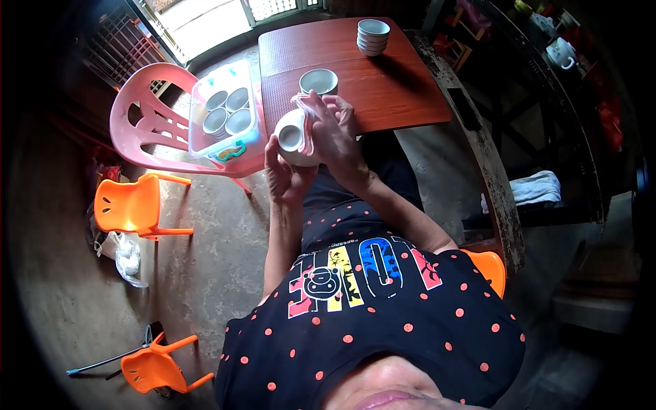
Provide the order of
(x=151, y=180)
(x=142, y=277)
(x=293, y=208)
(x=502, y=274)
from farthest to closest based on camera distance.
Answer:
1. (x=142, y=277)
2. (x=151, y=180)
3. (x=502, y=274)
4. (x=293, y=208)

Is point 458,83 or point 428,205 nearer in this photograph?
point 458,83

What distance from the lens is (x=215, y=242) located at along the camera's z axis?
1072 mm

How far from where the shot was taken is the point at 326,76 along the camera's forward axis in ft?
1.584

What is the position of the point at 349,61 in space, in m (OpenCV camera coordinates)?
(0.071, -0.483, 0.592)

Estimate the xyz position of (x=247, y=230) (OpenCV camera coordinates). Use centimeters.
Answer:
(-44.4, 14.5, 108.6)

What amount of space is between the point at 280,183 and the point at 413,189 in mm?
412

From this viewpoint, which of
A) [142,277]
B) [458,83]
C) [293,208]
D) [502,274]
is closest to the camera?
[293,208]

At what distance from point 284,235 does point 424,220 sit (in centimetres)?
24.8

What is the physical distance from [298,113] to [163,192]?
138.8cm

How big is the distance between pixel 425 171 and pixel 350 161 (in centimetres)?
98.7

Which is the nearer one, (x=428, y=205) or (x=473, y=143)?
(x=473, y=143)

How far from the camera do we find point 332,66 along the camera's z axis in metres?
0.593

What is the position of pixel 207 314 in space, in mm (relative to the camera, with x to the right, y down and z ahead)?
(-743, 677, 1001)

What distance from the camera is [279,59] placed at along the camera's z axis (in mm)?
600

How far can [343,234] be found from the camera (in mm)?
413

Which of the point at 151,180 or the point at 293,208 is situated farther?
the point at 151,180

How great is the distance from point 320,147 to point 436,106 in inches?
19.87

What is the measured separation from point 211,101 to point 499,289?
123.8 centimetres

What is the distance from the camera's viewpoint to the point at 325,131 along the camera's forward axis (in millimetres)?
276

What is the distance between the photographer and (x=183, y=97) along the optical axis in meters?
1.213

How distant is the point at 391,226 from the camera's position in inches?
13.51

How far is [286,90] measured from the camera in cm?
58.5
